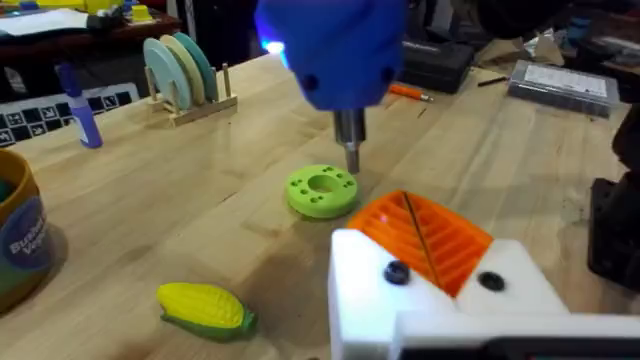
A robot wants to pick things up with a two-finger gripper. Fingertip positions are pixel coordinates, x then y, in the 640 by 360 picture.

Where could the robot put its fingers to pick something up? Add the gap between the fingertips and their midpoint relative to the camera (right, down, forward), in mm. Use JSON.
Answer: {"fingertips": [[189, 359], [203, 279]], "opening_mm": 76, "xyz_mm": [-103, 113, 311]}

